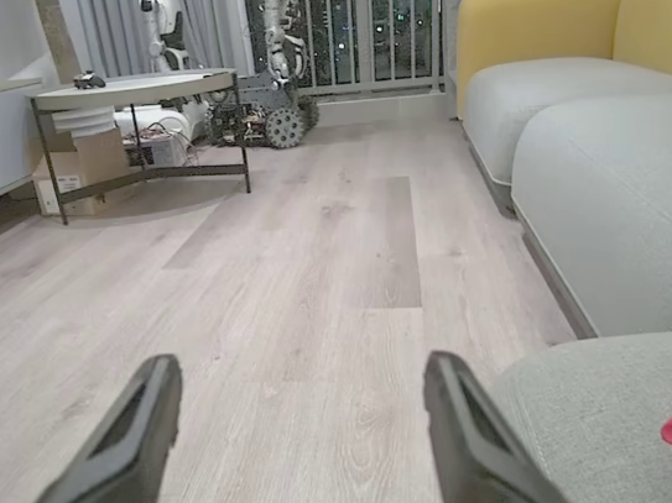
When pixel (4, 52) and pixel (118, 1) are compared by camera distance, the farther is pixel (118, 1).
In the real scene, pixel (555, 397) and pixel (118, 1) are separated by 3.67 m, point to point.
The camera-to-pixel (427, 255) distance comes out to 1.66 m.
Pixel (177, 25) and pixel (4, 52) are 0.99 m apart.
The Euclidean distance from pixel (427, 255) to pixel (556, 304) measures 0.41 m.
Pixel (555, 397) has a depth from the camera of 0.46 m.
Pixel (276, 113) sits 3.27 m from the camera.
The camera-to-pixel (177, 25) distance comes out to 3.41 m.
